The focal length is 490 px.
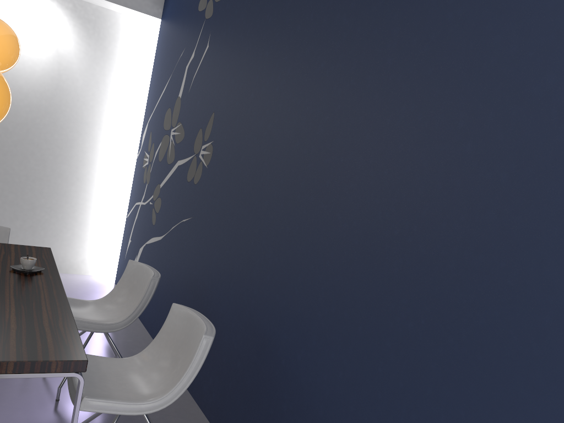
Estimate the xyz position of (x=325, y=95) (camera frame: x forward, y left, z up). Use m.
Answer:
(2.44, -0.22, 0.58)

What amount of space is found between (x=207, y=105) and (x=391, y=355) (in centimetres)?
274

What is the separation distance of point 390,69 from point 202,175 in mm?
2082

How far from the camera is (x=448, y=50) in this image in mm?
1776

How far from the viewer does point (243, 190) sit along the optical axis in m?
3.13

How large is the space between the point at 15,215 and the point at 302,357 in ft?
15.1

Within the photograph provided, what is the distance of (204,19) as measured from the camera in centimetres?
434

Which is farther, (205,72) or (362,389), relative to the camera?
(205,72)

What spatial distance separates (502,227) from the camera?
149 centimetres

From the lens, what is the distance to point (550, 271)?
1.34 metres

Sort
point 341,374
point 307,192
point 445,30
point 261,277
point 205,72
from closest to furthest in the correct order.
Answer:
1. point 445,30
2. point 341,374
3. point 307,192
4. point 261,277
5. point 205,72

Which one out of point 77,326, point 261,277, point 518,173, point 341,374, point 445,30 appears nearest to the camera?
point 518,173

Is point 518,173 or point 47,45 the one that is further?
point 47,45

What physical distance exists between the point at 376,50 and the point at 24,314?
1.92 meters

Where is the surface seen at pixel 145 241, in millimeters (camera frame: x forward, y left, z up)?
(4997, 1400, -307)

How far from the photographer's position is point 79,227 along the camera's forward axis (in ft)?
19.5

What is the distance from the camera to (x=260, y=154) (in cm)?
298

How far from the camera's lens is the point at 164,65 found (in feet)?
17.5

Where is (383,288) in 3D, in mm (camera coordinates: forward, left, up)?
(1896, -392, -300)

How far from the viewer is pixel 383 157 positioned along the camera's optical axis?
2.00 meters

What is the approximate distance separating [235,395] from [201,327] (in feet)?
2.16

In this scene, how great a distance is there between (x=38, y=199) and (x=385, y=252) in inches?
196

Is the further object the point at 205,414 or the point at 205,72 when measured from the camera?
the point at 205,72
